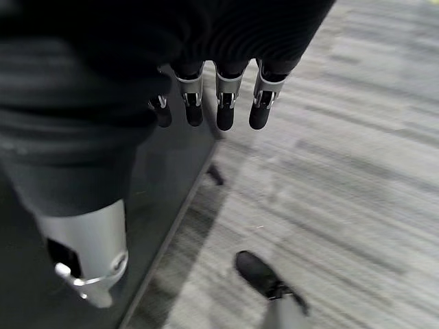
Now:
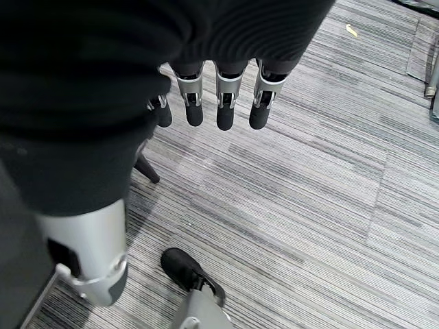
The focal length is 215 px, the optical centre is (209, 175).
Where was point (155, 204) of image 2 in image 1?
[221, 206]
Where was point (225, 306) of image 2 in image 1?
[309, 316]
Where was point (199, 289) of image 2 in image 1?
[282, 298]
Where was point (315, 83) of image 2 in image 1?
[396, 62]
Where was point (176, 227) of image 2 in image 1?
[246, 230]
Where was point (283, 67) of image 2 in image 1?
on the gripper
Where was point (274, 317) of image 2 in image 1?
out of view
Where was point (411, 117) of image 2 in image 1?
out of view
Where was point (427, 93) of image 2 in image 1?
out of view
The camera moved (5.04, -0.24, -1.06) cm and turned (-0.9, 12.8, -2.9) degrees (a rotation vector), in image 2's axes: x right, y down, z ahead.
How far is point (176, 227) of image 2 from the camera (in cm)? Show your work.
Match in image 1: (246, 230)
Lens distortion: small
Without the rotation = (246, 230) rotated by (0.9, -12.8, 2.9) degrees = (195, 226)
Shift in x = 195 - 176 = 19 px
Pixels from centre = 195 - 209 = -14 px
Depth = (focal length × move right - pixels from centre × move ahead) / shift = (215 × 5.04 - (-14) × (-1.06)) / 19 = (1083.6 - 14.84) / 19 = 1068.76 / 19 = 56.3 cm
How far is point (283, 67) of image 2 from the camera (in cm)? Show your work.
Match in image 1: it moves with the camera, so can't triangulate
Depth ≈ 9.1 cm
